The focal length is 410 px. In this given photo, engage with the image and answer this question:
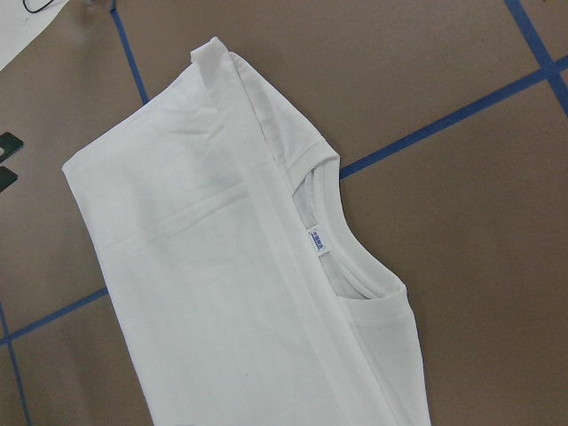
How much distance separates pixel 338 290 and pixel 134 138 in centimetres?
32.5

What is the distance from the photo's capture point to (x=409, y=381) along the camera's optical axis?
0.387 metres

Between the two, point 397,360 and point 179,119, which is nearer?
point 397,360

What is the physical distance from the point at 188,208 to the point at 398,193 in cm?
24.6

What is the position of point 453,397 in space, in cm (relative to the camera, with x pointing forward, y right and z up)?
(37.2, 15.3, -16.8)

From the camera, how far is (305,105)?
1.432 feet

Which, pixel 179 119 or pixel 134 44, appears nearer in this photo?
pixel 179 119

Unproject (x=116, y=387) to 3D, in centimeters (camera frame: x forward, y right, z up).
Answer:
(53.7, -22.1, -23.0)

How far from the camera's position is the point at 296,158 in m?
0.436

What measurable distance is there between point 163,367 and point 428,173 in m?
0.380

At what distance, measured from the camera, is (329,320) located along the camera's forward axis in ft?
1.370

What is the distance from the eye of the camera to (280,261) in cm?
44.0

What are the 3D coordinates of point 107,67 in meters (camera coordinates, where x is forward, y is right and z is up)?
(0.556, -0.240, 0.195)

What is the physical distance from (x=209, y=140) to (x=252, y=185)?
0.260 ft

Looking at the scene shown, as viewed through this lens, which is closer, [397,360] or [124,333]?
[397,360]

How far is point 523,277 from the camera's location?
0.352 m

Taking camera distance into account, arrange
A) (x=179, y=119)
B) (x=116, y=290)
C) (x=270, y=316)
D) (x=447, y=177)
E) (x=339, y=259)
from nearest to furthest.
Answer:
(x=447, y=177)
(x=339, y=259)
(x=270, y=316)
(x=179, y=119)
(x=116, y=290)

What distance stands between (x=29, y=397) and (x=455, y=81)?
0.705 meters

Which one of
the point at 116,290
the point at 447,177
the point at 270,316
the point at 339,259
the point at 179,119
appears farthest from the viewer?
the point at 116,290

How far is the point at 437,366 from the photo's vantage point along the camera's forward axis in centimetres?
37.8

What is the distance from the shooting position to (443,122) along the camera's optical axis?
1.247 ft

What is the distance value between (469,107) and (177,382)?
1.434 ft

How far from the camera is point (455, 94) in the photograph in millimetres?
376
